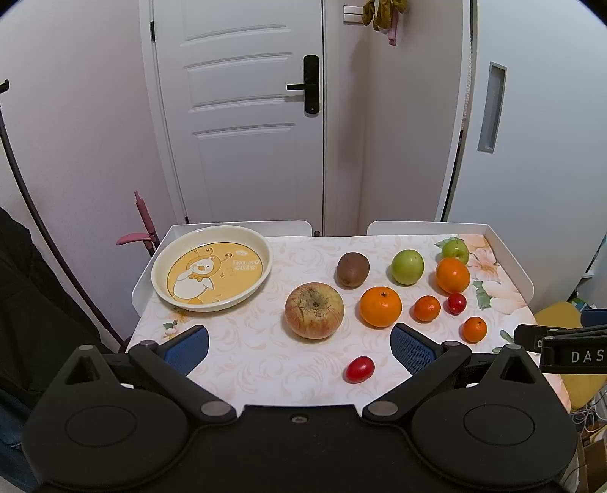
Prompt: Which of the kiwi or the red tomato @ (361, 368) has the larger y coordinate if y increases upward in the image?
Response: the kiwi

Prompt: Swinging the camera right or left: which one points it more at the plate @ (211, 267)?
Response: left

